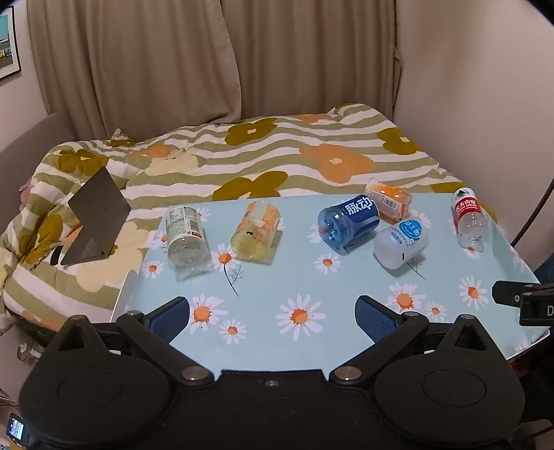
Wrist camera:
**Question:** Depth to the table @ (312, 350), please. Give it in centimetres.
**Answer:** 29.4 cm

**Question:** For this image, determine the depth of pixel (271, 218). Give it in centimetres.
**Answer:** 39.7 cm

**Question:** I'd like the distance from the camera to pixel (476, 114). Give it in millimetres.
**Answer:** 706 mm

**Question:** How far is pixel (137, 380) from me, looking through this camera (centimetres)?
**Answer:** 5.2 cm

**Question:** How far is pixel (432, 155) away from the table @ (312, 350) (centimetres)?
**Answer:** 124.6 cm

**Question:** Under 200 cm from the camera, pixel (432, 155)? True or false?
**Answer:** true

